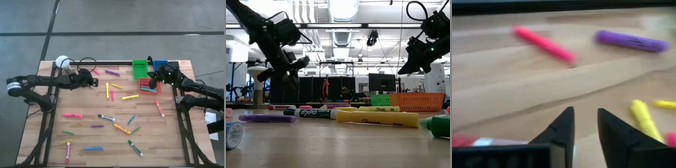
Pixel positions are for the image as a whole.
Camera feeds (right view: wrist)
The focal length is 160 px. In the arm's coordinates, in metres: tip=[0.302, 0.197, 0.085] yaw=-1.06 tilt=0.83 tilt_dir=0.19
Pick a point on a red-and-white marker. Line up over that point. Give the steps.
Red-and-white marker: pixel (462, 142)
Spot straight below the gripper: (561, 130)
Gap right in the picture ~ -0.094 m
Gap up in the picture ~ -0.015 m
Picture right, in the arm's axes = (cos(yaw), sin(yaw)) = (cos(-1.06), sin(-1.06)) = (0.489, -0.872)
Picture up, in the arm's axes = (-sin(yaw), cos(yaw)) = (0.872, 0.489)
Move = gap right * picture right + gap up * picture up = -0.094 * (0.489, -0.872) + (-0.015) * (0.872, 0.489) = (-0.059, 0.075) m
Target = tip + move = (0.302, 0.197) + (-0.059, 0.075) = (0.243, 0.272) m
Length of the move = sqrt((-0.059)**2 + 0.075**2) = 0.095 m
Already lined up (within 0.02 m)? 0.095 >= 0.02, so no
